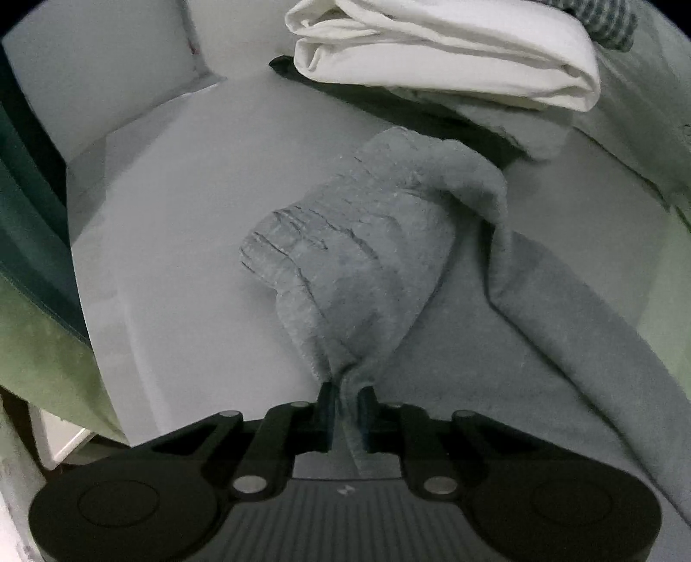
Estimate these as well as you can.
In this image, the depth of the grey garment at pixel (518,125) is roughly 21.2 centimeters.
The depth of the white sheet at pixel (181,242) is 23.1 centimeters.
The point at (518,198) is at a depth of 24.2 centimeters.
Between the point at (173,365) and the point at (470,236), the greater distance from the camera belongs to the point at (470,236).
